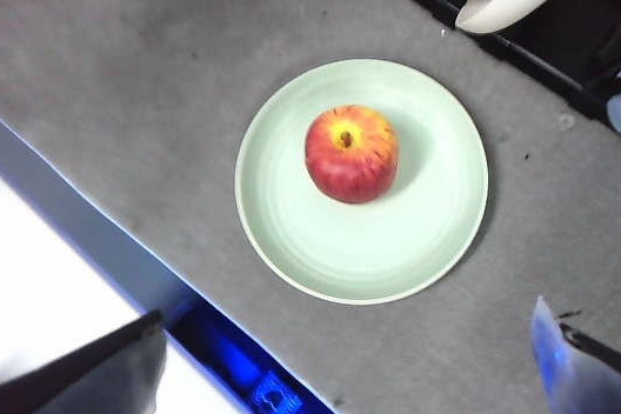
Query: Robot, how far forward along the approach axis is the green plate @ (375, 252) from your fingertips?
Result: 0.27 meters.
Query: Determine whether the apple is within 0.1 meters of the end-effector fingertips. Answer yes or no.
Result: No.
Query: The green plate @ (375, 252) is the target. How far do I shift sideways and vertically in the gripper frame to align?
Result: Right: 0.02 meters, down: 0.10 meters.
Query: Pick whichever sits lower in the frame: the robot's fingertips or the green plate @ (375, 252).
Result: The robot's fingertips.
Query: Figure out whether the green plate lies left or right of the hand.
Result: Right.
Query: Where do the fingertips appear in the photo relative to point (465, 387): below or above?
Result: Above.
